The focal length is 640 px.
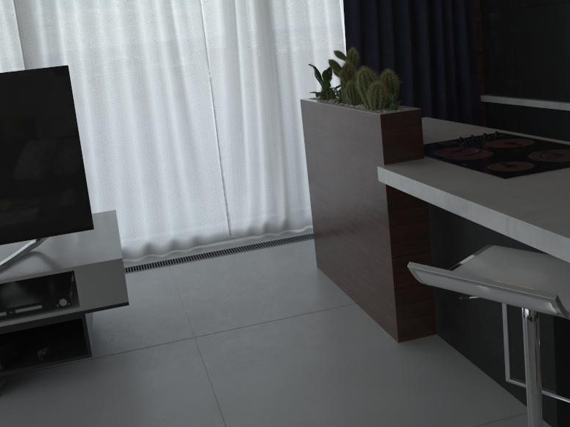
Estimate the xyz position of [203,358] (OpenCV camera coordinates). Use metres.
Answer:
(-0.35, 0.61, 2.81)

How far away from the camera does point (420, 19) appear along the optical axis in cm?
428

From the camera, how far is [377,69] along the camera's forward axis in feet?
14.0

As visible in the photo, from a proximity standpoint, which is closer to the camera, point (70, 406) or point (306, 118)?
point (70, 406)

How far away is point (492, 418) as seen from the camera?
2.23m

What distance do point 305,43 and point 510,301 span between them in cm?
294

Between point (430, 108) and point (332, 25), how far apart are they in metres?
0.88

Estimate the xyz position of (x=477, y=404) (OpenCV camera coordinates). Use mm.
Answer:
(654, 647, 2310)

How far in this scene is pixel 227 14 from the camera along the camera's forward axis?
396 cm

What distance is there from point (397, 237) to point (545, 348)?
741mm

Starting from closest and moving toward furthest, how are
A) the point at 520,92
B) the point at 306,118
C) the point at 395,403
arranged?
the point at 395,403 → the point at 306,118 → the point at 520,92

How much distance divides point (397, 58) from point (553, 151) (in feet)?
6.73

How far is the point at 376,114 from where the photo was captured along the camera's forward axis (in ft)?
8.38

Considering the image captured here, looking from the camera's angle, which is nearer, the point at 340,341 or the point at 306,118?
the point at 340,341

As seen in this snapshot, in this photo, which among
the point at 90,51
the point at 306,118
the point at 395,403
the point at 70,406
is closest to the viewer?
the point at 395,403

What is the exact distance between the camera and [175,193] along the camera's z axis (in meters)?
4.14

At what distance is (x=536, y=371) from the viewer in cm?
177

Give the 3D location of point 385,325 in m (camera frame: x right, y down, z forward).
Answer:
(0.43, 0.48, 2.88)

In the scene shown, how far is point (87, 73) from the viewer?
151 inches

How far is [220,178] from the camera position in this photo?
13.8ft

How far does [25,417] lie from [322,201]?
1.73 meters

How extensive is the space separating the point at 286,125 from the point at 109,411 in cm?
233

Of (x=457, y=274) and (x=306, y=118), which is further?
(x=306, y=118)
